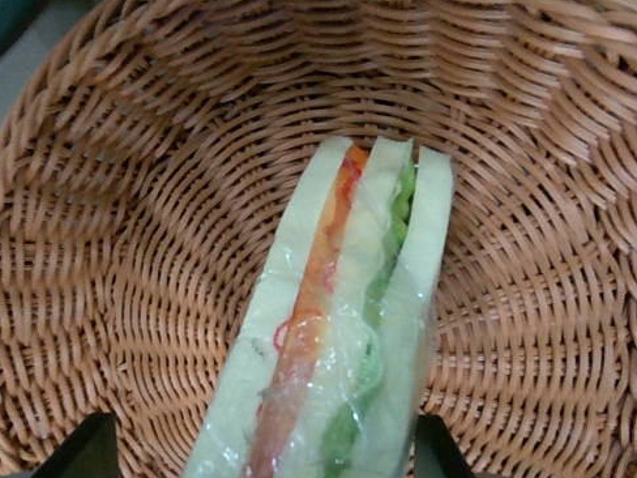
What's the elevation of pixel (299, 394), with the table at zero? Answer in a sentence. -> Pixel (299, 394) is 3.7 inches above the table.
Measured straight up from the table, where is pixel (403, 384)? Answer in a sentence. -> Relative to the table, the height of pixel (403, 384) is 3.3 inches.
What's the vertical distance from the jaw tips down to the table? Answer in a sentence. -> The tool tip's height over the table is 2.6 inches.
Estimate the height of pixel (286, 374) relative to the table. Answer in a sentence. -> Pixel (286, 374) is 3.6 inches above the table.
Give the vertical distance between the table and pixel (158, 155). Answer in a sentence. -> Relative to the table, the height of pixel (158, 155) is 0.6 inches.
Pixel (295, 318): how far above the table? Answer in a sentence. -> Relative to the table, the height of pixel (295, 318) is 3.3 inches.
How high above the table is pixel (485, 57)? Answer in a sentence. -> Measured up from the table, pixel (485, 57) is at 1.3 inches.
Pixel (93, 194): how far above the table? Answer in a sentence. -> Pixel (93, 194) is 1.1 inches above the table.
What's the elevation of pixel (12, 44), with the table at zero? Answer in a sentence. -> Relative to the table, the height of pixel (12, 44) is 0.0 inches.
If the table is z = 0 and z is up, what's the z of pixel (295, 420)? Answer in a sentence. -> Relative to the table, the height of pixel (295, 420) is 3.9 inches.
